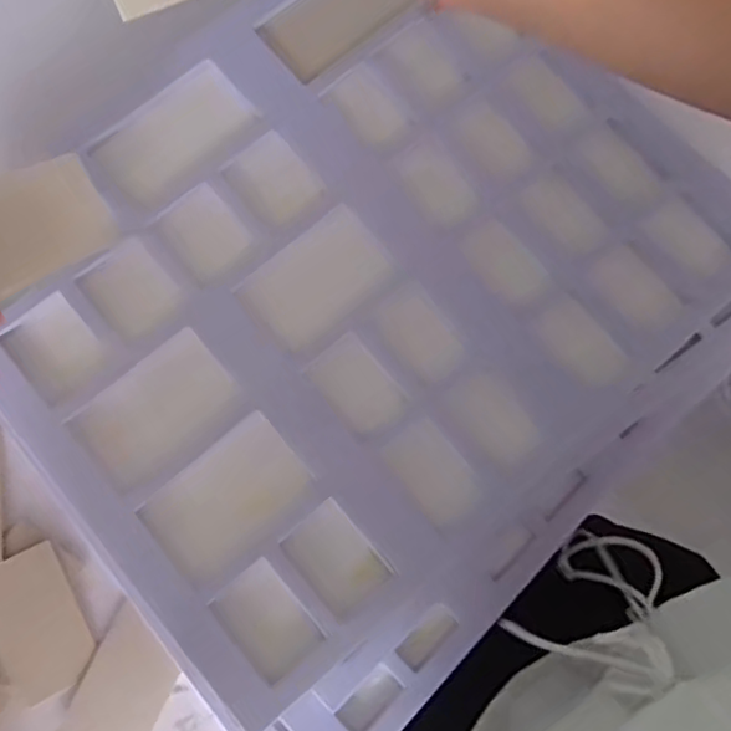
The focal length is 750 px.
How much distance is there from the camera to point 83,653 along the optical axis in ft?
1.532

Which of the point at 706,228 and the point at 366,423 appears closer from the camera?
the point at 366,423

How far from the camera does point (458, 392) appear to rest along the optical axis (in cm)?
45.9

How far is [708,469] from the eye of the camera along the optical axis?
1.927 ft

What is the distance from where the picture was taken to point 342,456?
0.439m

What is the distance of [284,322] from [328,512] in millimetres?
115

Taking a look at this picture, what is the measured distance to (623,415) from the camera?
19.47 inches

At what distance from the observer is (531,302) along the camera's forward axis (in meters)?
0.477

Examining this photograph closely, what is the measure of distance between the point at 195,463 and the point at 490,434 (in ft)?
0.579

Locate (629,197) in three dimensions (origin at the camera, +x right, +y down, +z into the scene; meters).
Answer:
(0.164, -0.106, 0.483)

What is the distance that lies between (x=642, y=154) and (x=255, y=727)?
1.359ft

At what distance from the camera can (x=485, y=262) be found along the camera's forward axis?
47.4 cm

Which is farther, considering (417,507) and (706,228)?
(706,228)

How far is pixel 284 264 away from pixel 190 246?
5.8 cm

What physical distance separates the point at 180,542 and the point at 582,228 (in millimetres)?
309

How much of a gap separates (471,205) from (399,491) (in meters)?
0.182

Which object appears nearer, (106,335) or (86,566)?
(106,335)

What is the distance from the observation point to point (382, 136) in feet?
1.553

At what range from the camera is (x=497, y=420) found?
466mm

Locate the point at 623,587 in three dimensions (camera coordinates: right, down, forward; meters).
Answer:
(0.157, 0.135, 0.486)

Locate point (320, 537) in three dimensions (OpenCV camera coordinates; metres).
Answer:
(-0.027, 0.097, 0.430)
